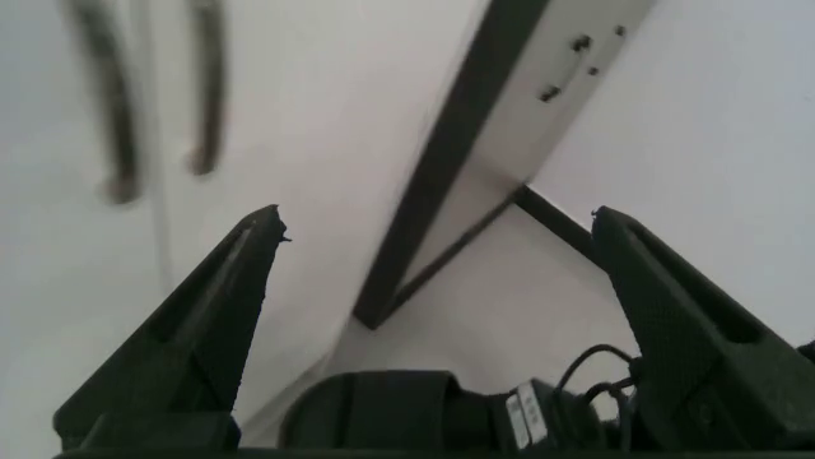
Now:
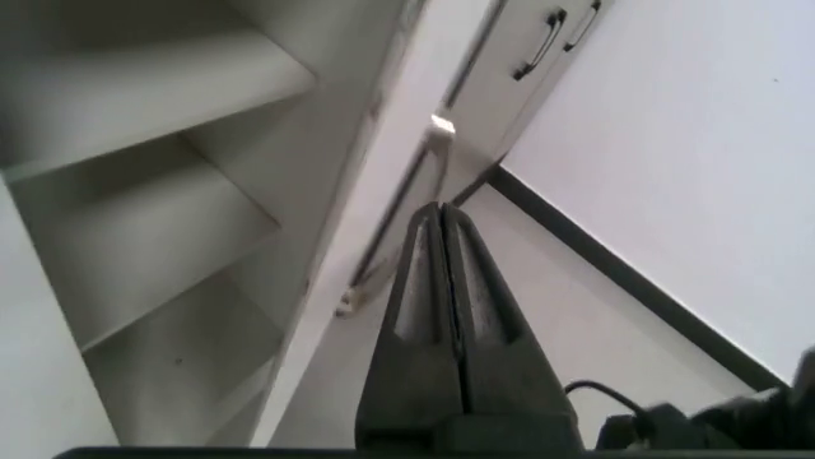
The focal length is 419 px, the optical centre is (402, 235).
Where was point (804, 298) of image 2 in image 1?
out of view
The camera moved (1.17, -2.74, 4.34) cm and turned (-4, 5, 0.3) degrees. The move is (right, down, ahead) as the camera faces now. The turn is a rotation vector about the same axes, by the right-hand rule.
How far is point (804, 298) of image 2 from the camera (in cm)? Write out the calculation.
Same point in image 1: out of view, so can't triangulate
Depth by eye ≈ 90.7 cm
